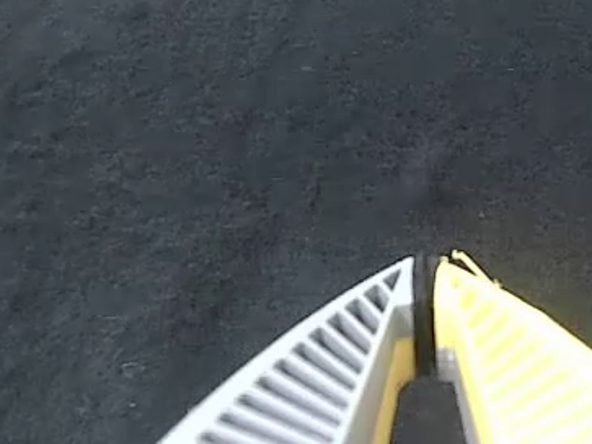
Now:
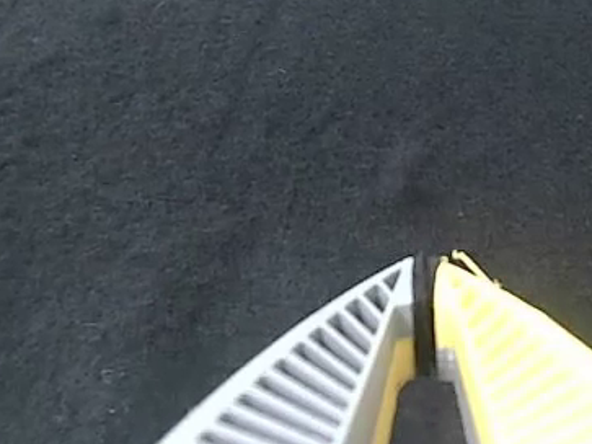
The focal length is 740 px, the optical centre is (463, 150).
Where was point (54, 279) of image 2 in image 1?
[80, 270]
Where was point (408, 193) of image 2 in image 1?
[430, 193]
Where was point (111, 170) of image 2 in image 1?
[138, 163]
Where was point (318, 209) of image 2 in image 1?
[340, 207]
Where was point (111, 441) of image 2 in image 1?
[132, 431]
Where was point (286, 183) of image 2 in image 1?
[309, 180]
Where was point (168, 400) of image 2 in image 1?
[189, 392]
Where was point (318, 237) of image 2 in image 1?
[340, 235]
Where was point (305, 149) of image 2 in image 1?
[329, 147]
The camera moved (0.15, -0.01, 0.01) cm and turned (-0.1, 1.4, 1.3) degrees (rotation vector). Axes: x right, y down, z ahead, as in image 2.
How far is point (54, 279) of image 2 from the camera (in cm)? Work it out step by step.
In image 1: (80, 270)
Lens distortion: small
Without the rotation = (80, 270) rotated by (0.1, -1.4, -1.3) degrees = (60, 279)
Parallax in x = 60 - 54 = 6 px, too small to triangulate
Depth by eye: about 20.1 cm
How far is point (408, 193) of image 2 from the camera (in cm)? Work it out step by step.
In image 1: (430, 193)
Lens distortion: small
Without the rotation = (430, 193) rotated by (0.1, -1.4, -1.3) degrees = (413, 193)
Parallax in x = 413 - 408 = 5 px, too small to triangulate
Depth by eye: about 22.4 cm
